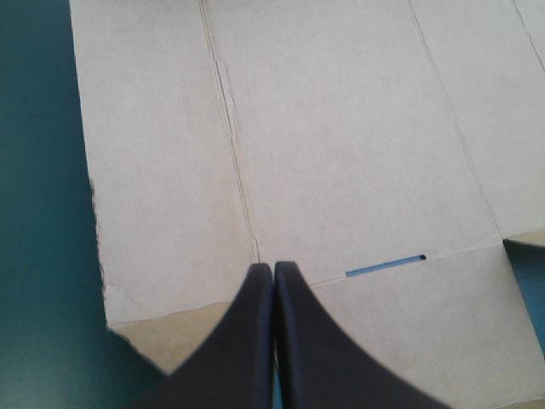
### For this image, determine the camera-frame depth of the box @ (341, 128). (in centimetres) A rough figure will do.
33 cm.

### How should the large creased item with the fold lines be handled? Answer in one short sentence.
Grip it gently by an edge or flap so that it doesn't bend or tear.

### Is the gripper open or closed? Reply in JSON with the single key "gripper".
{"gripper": "closed"}

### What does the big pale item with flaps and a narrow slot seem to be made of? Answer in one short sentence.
It seems to be made of cardboard.

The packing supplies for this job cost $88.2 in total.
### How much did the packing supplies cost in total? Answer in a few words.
$88.2 in total

